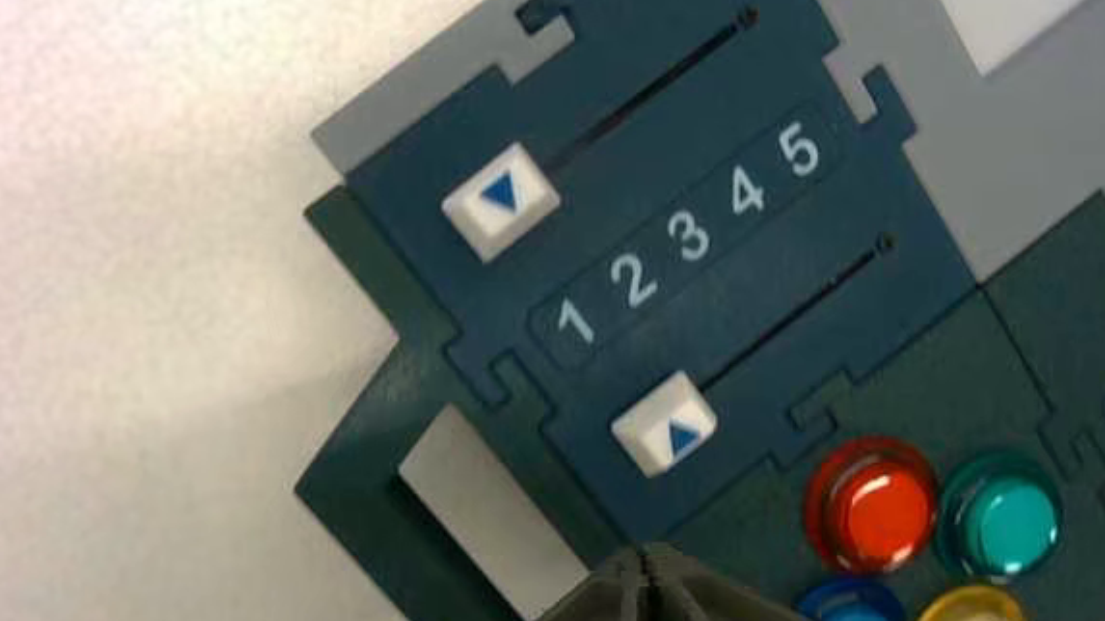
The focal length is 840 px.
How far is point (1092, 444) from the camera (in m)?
0.202
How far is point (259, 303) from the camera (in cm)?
24.3
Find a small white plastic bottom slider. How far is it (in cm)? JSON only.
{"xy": [666, 423], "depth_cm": 16.6}
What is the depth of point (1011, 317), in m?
0.192
